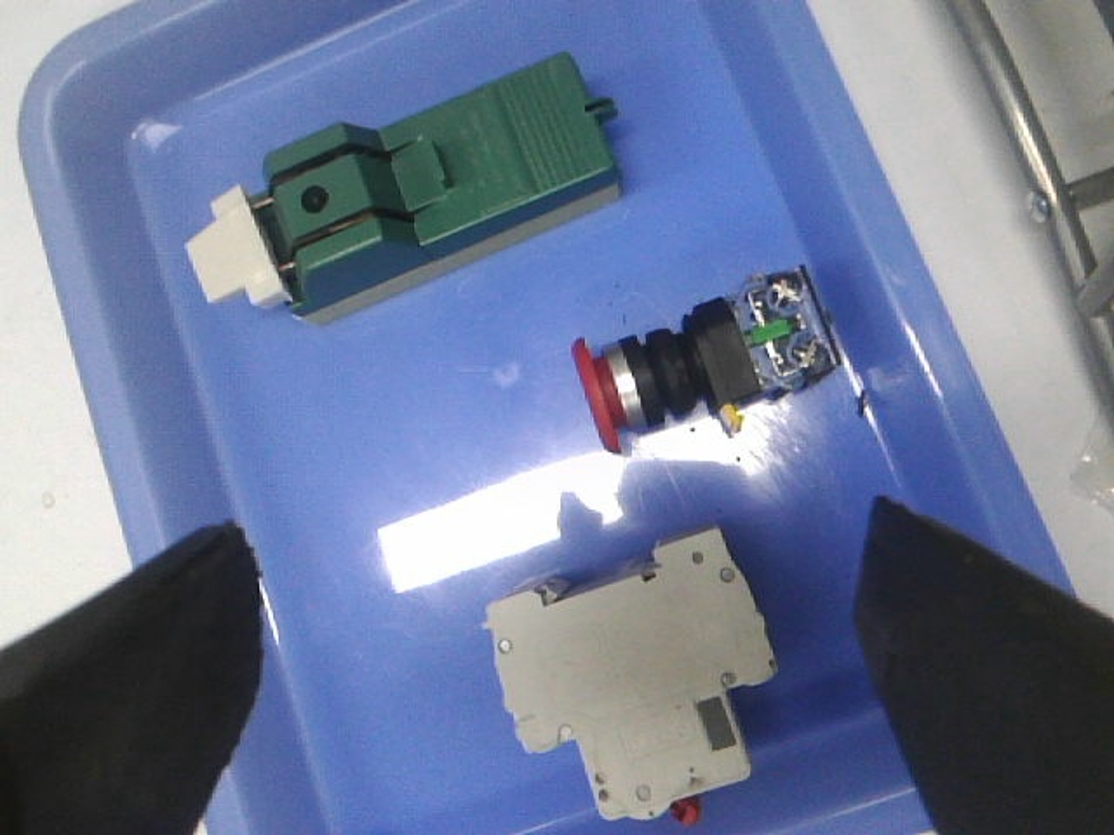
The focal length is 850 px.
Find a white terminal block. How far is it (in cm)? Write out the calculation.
Position in the image: (636, 672)
Edges: (516, 729), (771, 642)
Span in pixels = √((771 − 516)² + (729 − 642)²) = 269 px
Physical span ≈ 7.6 cm
Distance from the camera = focal length × physical span / span in pixels = 850 × 7.6 / 269 = 24.0 cm
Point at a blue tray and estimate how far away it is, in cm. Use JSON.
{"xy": [173, 453], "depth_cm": 29.2}
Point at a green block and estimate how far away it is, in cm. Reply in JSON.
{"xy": [434, 173], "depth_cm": 27.3}
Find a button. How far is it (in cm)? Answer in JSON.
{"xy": [695, 360], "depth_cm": 25.6}
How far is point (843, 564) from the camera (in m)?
0.271
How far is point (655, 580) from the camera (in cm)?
24.4
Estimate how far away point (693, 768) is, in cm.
23.6
